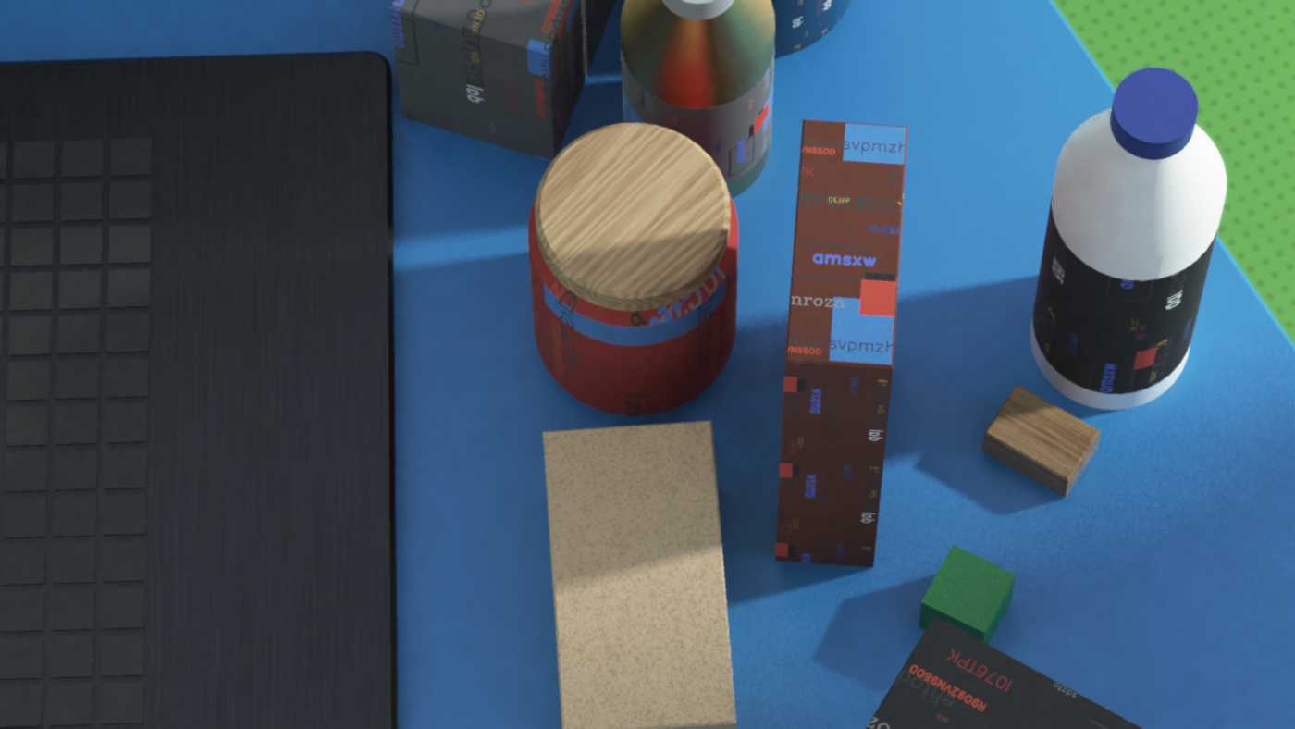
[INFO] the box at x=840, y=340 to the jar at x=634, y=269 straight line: 0.12 metres
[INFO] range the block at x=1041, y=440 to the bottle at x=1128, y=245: 0.13 metres
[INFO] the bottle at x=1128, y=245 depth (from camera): 1.71 metres
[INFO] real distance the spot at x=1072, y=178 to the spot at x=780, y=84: 0.21 metres
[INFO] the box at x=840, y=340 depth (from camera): 1.65 metres
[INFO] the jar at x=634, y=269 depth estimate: 1.75 metres
